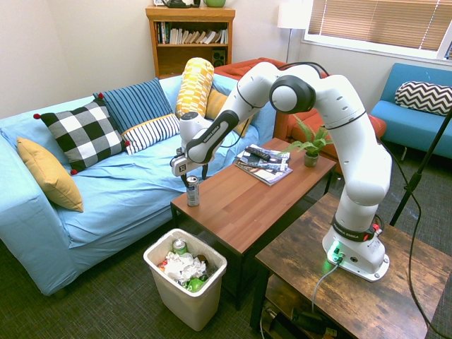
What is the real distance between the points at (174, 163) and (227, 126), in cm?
32.5
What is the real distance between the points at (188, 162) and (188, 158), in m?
0.020
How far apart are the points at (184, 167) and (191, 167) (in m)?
0.034
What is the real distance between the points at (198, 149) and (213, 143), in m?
0.061
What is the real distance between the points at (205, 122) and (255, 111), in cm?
22.5
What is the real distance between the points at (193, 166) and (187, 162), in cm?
3.7
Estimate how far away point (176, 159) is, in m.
1.123
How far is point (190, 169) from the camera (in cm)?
118.2
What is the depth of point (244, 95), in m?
0.849
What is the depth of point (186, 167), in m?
1.163
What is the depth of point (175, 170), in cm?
113.5
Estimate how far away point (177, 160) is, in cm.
112.3
